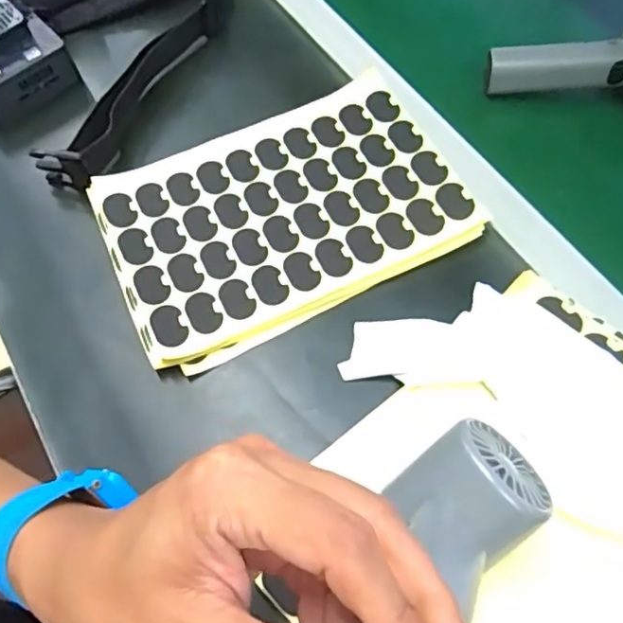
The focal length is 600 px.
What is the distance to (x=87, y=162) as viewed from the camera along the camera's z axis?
416mm

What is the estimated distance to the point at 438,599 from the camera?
0.160 meters

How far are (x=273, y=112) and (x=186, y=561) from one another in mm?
357

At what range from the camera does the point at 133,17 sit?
523mm

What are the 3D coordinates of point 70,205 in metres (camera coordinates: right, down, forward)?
(-0.173, -0.076, 0.439)

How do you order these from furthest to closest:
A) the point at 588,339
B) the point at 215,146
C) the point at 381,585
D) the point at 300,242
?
the point at 215,146 > the point at 300,242 > the point at 588,339 > the point at 381,585

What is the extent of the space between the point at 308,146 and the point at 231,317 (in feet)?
0.465

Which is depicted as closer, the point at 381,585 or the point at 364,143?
the point at 381,585

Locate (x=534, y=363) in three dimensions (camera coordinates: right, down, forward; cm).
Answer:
(12.6, 2.9, 33.5)

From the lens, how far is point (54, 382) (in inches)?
14.09

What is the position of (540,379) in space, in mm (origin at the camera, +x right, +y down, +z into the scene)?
(127, 38, 331)

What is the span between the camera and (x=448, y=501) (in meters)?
0.246

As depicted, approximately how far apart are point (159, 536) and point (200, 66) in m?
0.430

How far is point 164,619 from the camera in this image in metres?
0.158

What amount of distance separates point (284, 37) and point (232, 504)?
44.3 centimetres

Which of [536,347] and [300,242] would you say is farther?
[300,242]

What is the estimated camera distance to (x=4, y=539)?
0.211m

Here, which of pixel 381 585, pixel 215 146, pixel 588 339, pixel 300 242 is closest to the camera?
pixel 381 585

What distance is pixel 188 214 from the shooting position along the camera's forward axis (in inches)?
15.95

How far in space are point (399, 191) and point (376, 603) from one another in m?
0.302

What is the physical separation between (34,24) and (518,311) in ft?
1.364

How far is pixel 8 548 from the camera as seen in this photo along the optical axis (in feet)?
0.679

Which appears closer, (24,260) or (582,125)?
(24,260)
